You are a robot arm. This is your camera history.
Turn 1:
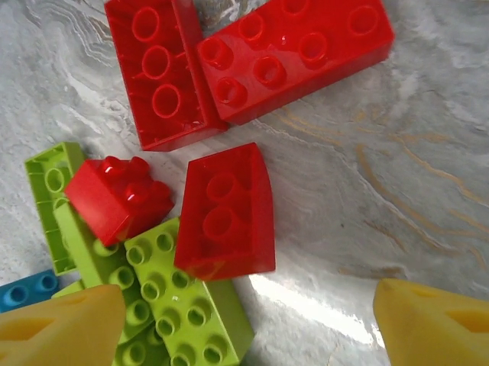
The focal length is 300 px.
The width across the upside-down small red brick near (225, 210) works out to 3.6 centimeters.
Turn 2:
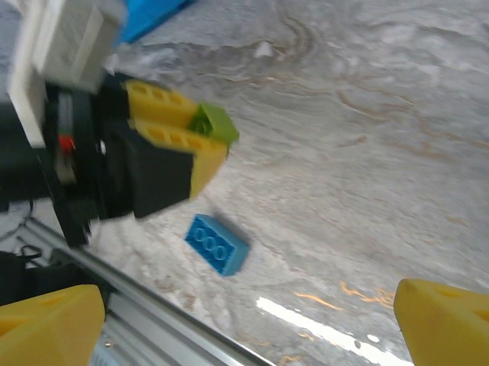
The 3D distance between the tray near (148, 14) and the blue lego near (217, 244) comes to 33.5 centimeters.
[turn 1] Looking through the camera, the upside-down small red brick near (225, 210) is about 11.1 centimeters away.
